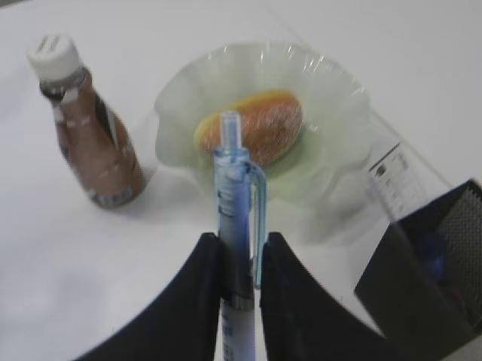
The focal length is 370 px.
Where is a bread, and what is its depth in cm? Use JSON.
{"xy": [272, 114], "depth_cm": 35.5}
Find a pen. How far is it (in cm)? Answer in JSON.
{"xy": [235, 173], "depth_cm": 10.9}
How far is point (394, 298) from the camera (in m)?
0.257
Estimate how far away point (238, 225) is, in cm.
11.2
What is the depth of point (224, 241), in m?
0.114
